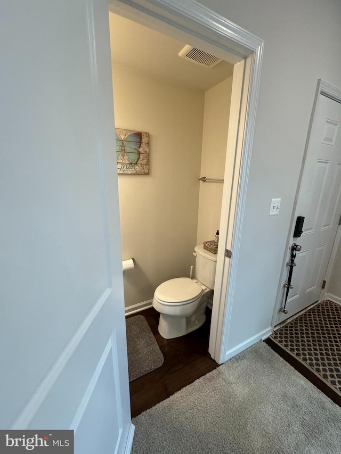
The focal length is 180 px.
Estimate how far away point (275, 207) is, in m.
1.24
